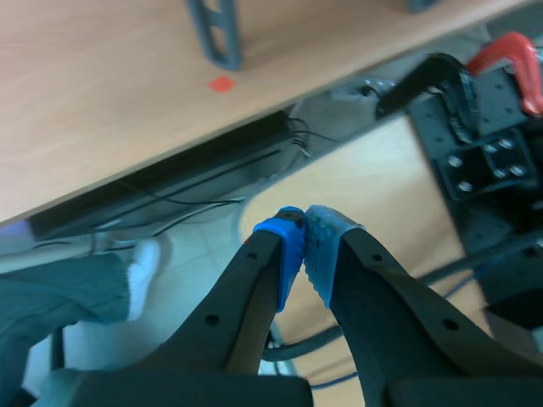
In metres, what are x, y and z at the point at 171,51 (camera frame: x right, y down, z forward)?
(-0.122, -0.190, 0.396)

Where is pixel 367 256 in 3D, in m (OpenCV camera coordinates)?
(0.025, 0.013, 0.090)

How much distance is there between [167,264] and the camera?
108.5 centimetres

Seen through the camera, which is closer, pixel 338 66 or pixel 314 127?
pixel 338 66

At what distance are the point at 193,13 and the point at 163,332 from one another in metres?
1.008

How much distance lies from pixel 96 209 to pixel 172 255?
0.559m

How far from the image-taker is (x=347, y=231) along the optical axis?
10.2 centimetres

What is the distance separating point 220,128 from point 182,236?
2.465 ft

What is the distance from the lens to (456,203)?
380 mm

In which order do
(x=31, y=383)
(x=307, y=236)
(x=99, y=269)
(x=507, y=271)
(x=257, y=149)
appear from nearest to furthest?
(x=307, y=236) → (x=507, y=271) → (x=257, y=149) → (x=99, y=269) → (x=31, y=383)

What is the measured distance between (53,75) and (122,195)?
20.5 centimetres

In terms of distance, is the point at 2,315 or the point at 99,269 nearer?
the point at 2,315

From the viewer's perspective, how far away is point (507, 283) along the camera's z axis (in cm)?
38.0

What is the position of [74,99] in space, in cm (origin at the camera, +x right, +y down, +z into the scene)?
(-23.9, -13.3, 39.5)

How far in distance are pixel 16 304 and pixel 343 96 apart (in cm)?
101.8

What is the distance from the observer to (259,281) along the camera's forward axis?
0.081 meters

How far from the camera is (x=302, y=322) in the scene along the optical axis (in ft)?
1.258

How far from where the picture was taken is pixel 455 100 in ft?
1.210

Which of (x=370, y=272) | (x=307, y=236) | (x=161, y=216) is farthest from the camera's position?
(x=161, y=216)

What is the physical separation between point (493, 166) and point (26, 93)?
542 millimetres

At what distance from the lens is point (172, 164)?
0.530m

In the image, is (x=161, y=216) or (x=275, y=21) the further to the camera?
(x=161, y=216)

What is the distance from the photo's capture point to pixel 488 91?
38.2 cm
